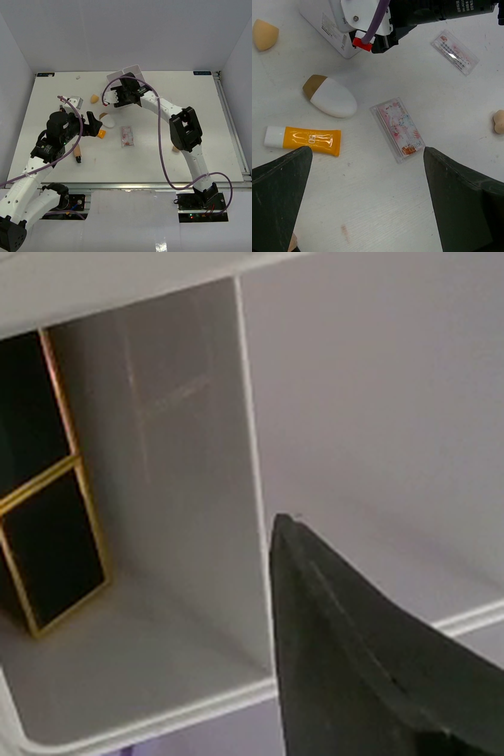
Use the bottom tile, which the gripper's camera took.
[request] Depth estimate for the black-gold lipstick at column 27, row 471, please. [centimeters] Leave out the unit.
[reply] 18.0
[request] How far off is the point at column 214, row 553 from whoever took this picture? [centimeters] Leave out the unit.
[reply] 18.3
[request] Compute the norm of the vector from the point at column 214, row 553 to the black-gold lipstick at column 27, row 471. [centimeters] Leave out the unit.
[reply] 4.0
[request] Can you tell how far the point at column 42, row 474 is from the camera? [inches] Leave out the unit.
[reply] 7.2
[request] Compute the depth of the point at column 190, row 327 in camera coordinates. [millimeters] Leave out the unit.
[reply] 149
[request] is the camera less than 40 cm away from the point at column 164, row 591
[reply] Yes
